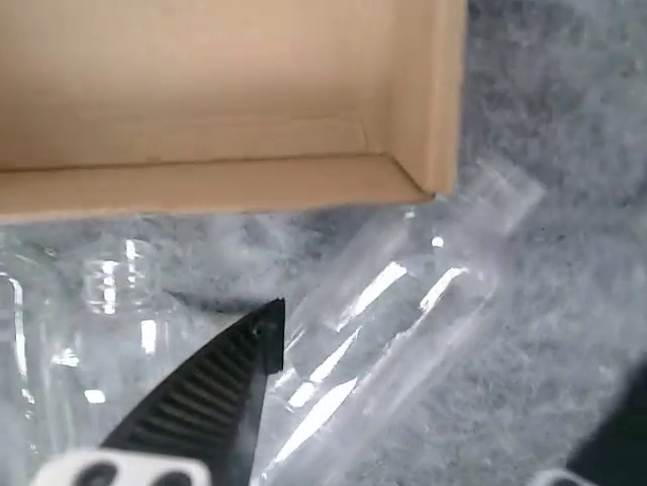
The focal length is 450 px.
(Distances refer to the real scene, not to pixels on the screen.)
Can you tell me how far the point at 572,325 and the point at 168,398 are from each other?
122 mm

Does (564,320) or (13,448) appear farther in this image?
(13,448)

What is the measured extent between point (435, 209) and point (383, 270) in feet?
0.088

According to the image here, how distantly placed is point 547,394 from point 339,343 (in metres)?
0.072

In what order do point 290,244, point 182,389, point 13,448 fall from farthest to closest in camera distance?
point 13,448 → point 290,244 → point 182,389

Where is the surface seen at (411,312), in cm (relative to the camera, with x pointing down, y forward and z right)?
(2.3, 15.2, 2.6)

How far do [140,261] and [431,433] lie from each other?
120 mm

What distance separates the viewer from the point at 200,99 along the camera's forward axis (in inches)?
5.64

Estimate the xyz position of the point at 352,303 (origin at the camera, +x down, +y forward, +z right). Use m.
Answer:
(0.020, 0.154, 0.007)

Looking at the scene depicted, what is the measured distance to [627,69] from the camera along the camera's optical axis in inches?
4.76

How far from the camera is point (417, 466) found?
169 millimetres

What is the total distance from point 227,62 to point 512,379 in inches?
5.41

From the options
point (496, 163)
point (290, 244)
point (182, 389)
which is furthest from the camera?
point (290, 244)

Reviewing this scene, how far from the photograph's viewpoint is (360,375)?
0.160 m

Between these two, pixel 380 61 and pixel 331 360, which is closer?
pixel 380 61

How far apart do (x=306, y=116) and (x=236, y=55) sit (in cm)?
2.9

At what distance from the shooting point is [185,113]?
5.69 inches

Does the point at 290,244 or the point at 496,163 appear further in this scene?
the point at 290,244

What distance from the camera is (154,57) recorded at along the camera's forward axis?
14.2cm

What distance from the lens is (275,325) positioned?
0.117 meters

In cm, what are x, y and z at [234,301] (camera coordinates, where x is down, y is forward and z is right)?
(2.0, 16.0, -3.5)

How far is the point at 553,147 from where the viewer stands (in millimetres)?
130

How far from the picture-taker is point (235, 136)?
144mm
